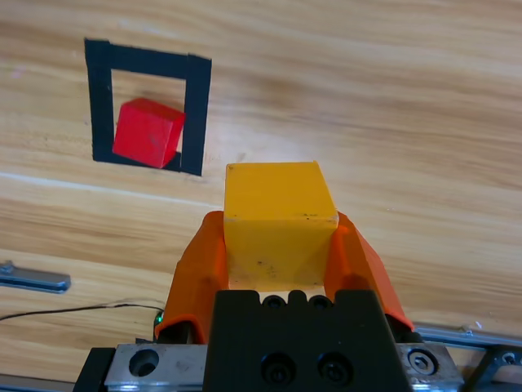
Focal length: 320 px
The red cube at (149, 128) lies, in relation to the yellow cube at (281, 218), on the left side of it in the image.
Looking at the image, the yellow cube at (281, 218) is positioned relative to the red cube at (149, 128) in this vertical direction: down.
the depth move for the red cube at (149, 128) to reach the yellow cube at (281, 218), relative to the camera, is closer
